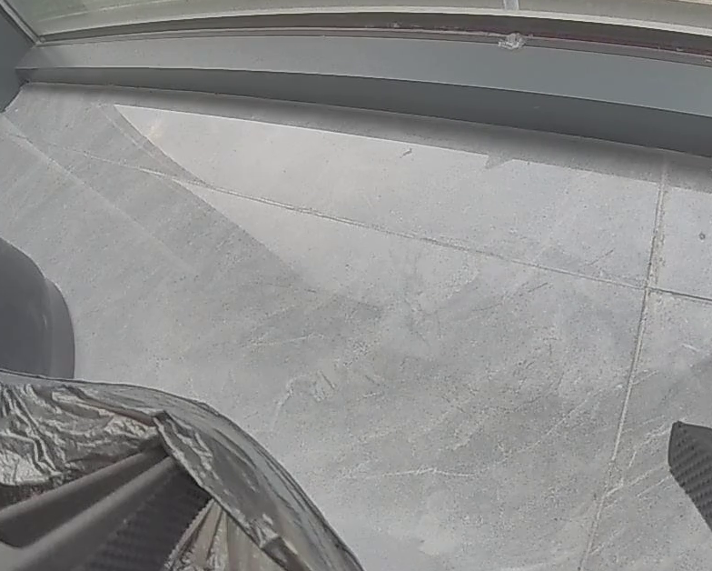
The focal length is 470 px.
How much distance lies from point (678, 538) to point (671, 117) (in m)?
0.294

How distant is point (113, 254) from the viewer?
1.691 ft

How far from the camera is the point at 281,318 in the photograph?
0.399 meters

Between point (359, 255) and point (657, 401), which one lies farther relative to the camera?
point (359, 255)

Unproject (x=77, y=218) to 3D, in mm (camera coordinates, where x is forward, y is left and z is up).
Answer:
(571, 359, 73)

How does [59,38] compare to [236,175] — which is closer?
[236,175]

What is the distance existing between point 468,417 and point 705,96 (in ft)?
0.975

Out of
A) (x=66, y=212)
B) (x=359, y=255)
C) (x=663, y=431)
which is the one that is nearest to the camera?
(x=663, y=431)

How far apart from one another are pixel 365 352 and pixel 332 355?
0.027 meters

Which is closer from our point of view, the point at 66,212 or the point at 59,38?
the point at 66,212

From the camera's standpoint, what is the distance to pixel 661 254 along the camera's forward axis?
0.298 m

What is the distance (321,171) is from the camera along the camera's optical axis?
450 mm

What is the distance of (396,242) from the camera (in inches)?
15.21

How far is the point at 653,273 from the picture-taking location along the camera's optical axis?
296mm

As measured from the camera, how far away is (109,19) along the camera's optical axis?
66.8 cm

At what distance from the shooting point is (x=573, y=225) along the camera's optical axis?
1.093 ft

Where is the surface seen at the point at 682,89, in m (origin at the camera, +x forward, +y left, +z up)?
(0.287, -0.250, 0.145)

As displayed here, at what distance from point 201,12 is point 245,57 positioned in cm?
14.3

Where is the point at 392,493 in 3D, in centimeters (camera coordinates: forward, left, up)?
(31.3, -2.2, -14.0)

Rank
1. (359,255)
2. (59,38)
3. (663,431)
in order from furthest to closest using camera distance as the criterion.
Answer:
(59,38) > (359,255) > (663,431)

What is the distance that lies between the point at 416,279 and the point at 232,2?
1.397 ft

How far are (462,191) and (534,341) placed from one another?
0.461ft

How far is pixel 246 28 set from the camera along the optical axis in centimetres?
53.1
